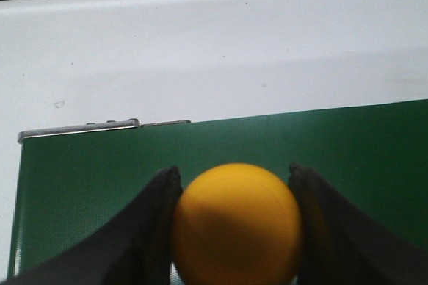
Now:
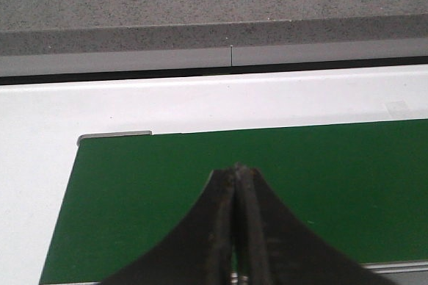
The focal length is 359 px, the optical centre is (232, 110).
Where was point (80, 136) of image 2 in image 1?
[21, 134]
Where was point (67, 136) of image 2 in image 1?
[11, 97]
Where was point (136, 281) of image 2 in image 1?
on the gripper
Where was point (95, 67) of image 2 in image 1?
out of view
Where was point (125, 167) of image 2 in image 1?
[103, 191]
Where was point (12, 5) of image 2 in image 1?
out of view
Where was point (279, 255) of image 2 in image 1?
on the gripper
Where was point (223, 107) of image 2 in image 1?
[241, 41]
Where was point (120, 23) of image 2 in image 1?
out of view
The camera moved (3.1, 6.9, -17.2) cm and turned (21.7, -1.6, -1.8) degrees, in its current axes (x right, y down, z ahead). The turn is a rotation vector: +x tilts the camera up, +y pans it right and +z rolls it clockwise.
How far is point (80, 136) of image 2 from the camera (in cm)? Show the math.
Match in image 1: (21, 134)
Lens distortion: small
Corrected for the turn = (21, 134) rotated by (-21.7, 1.6, 1.8) degrees = (11, 272)
Parallax in y = 272 − 136 = 136 px
Pixels from centre = 272 − 110 = 162 px
Depth = (focal length × move down − pixels from centre × move ahead) ÷ parallax = (359 × 6.9 − 162 × (-17.2)) ÷ 136 = (2477.1 − (-2786.4)) ÷ 136 = 5263.5 ÷ 136 = 38.7 cm
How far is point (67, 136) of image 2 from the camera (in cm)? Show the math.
Match in image 1: (11, 97)
Lens distortion: small
Corrected for the turn = (11, 97) rotated by (-21.7, 1.6, 1.8) degrees = (11, 230)
Parallax in y = 230 − 136 = 94 px
Pixels from centre = 230 − 110 = 120 px
Depth = (focal length × move down − pixels from centre × move ahead) ÷ parallax = (359 × 6.9 − 120 × (-17.2)) ÷ 94 = (2477.1 − (-2064)) ÷ 94 = 4541.1 ÷ 94 = 48.3 cm
